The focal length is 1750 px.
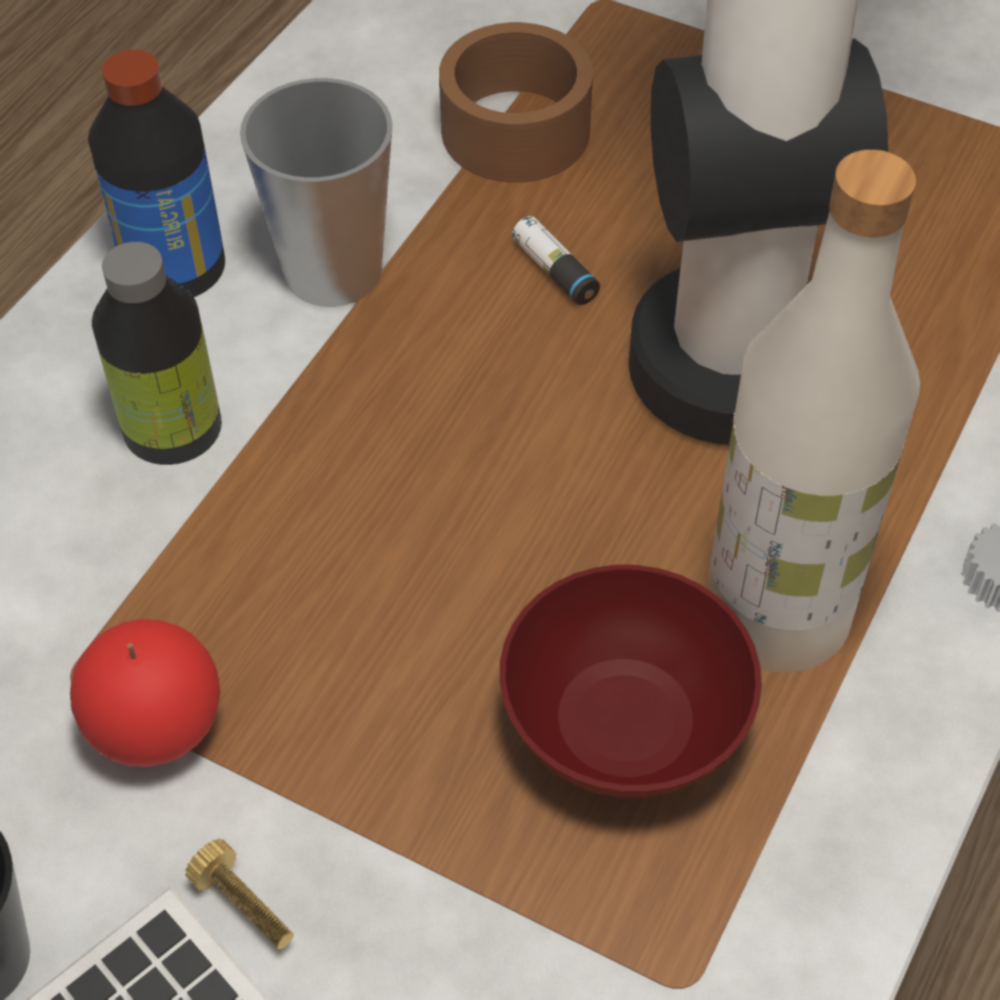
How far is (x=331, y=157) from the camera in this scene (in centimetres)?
101.8

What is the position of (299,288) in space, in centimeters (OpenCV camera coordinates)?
(-11.7, -12.4, 102.3)

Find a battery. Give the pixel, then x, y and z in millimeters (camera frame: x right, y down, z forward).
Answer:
[556, 260], at (33, -141, 1027)

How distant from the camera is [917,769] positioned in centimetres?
85.0

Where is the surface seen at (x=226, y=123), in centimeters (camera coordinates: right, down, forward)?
(-17.6, -24.3, 112.7)

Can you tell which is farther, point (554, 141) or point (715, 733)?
point (554, 141)

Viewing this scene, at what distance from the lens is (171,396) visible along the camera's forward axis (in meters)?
0.918

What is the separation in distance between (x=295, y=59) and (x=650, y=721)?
547 mm

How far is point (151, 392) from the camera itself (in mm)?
912

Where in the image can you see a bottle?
(155, 358)

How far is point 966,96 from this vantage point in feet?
3.737

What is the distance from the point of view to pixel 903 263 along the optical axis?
1.048 m

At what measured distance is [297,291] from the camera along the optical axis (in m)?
1.028

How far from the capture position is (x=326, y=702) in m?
0.871

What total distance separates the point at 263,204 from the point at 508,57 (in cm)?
23.1

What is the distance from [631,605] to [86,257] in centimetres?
41.6

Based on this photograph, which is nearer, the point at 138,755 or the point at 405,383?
the point at 138,755

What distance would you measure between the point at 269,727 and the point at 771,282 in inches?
13.34

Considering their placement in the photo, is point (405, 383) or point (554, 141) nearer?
point (405, 383)
